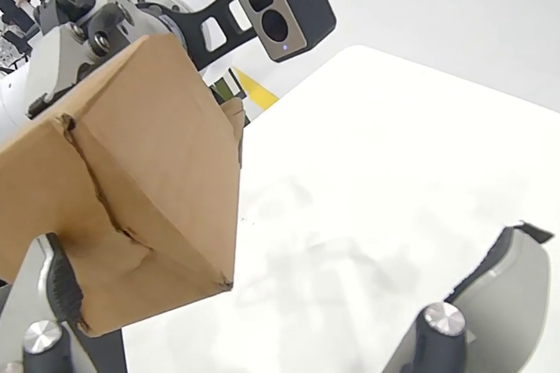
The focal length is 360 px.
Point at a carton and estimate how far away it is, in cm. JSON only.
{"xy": [142, 182], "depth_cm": 11.6}
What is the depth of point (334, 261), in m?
0.41
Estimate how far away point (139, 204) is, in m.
0.12
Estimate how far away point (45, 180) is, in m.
0.11
